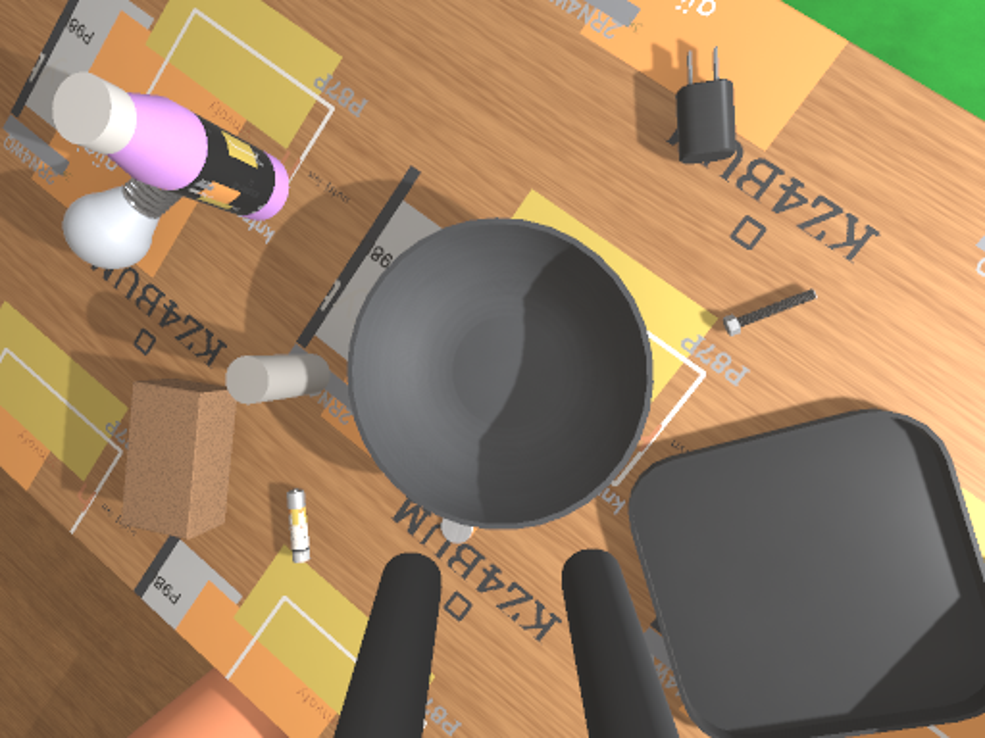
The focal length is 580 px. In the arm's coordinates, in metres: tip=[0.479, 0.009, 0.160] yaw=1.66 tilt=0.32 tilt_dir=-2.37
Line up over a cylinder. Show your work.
Cylinder: pixel (276, 377)
Spot straight below the gripper: (566, 445)
Offset right in the image ≈ -0.147 m
Offset up in the image ≈ 0.042 m
Image right, in the arm's axes = (cos(yaw), sin(yaw)) = (cos(1.66), sin(1.66)) = (-0.089, 0.996)
Image up, in the arm's axes = (-sin(yaw), cos(yaw)) = (-0.996, -0.089)
Move = offset right × image right + offset up × image up = -0.147 × (-0.089, 0.996) + 0.042 × (-0.996, -0.089) = (-0.029, -0.150) m
Target = tip + move = (0.479, 0.009) + (-0.029, -0.150) = (0.450, -0.141) m
Length of the move = √((-0.029)² + (-0.150)²) = 0.153 m
Lined up to begin with (within 0.02 m)? 0.153 ≥ 0.02, so no
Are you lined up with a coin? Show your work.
Coin: pixel (454, 531)
Spot straight below the gripper: (566, 445)
Offset right in the image ≈ -0.068 m
Offset up in the image ≈ -0.054 m
Image right, in the arm's axes = (cos(yaw), sin(yaw)) = (cos(1.66), sin(1.66)) = (-0.089, 0.996)
Image up, in the arm's axes = (-sin(yaw), cos(yaw)) = (-0.996, -0.089)
Move = offset right × image right + offset up × image up = -0.068 × (-0.089, 0.996) + (-0.054) × (-0.996, -0.089) = (0.060, -0.063) m
Target = tip + move = (0.479, 0.009) + (0.060, -0.063) = (0.539, -0.054) m
Length of the move = √(0.060² + (-0.063)²) = 0.087 m
Lined up (within 0.02 m)? 0.087 ≥ 0.02, so no
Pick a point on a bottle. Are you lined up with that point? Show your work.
Bottle: pixel (170, 147)
Spot straight below the gripper: (566, 445)
Offset right in the image ≈ -0.174 m
Offset up in the image ≈ 0.153 m
Image right, in the arm's axes = (cos(yaw), sin(yaw)) = (cos(1.66), sin(1.66)) = (-0.089, 0.996)
Image up, in the arm's axes = (-sin(yaw), cos(yaw)) = (-0.996, -0.089)
Move = offset right × image right + offset up × image up = -0.174 × (-0.089, 0.996) + 0.153 × (-0.996, -0.089) = (-0.137, -0.187) m
Target = tip + move = (0.479, 0.009) + (-0.137, -0.187) = (0.342, -0.178) m
Length of the move = √((-0.137)² + (-0.187)²) = 0.232 m
Lined up (within 0.02 m)? 0.232 ≥ 0.02, so no
